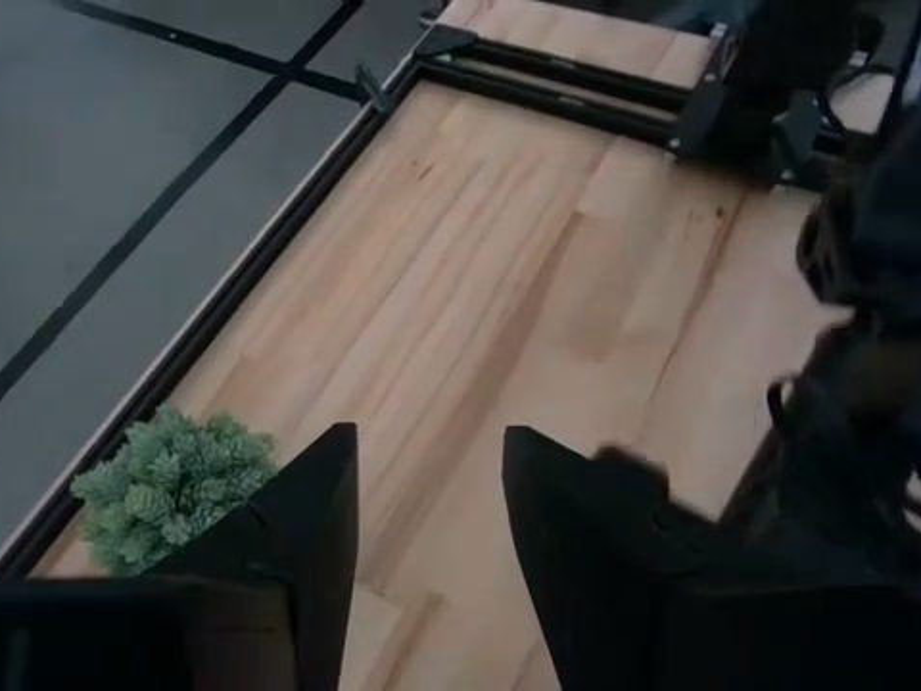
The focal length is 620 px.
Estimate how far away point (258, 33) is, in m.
2.339
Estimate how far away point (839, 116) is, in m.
0.659
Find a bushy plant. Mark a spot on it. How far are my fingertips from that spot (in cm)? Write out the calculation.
Where the fingertips would meet: at (432, 459), depth ≈ 11.0 cm
Bushy plant: at (188, 467), depth ≈ 42.8 cm
Ahead = object depth − fingertip depth = 42.8 − 11.0 = 31.8 cm
Right of the fingertips ≈ -13.8 cm
Down from the fingertips ≈ 6.1 cm
Total distance = √(ahead² + right² + down²) = √(31.8² + (-13.8)² + 6.1²) = 35.2 cm
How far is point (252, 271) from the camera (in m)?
0.656
